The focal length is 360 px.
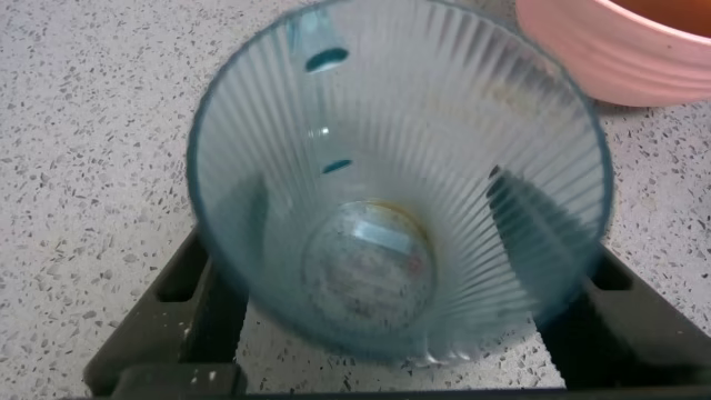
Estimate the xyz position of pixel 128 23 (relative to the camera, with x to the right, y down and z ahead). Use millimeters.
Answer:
(-149, -119, 241)

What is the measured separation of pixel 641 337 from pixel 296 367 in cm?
12.2

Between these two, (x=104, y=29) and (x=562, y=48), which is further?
(x=104, y=29)

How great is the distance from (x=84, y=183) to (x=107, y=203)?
0.019 meters

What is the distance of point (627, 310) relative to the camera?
0.232 feet

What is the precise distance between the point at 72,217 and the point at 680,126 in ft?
1.110

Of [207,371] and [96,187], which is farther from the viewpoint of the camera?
[96,187]

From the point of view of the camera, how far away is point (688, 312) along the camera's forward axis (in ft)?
0.531

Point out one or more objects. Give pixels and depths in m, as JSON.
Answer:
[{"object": "cup", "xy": [388, 222], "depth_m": 0.162}]

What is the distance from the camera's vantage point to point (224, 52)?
0.230m

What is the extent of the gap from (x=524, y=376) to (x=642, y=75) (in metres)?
0.142

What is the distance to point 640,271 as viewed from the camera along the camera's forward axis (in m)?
0.170

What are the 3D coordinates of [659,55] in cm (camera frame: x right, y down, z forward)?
(12.8, -5.9, 14.6)

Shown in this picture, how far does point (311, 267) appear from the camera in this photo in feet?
0.513

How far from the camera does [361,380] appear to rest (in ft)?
0.484

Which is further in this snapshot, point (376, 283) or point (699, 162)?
point (699, 162)

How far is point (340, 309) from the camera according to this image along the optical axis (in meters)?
0.151

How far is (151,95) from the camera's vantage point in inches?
8.43
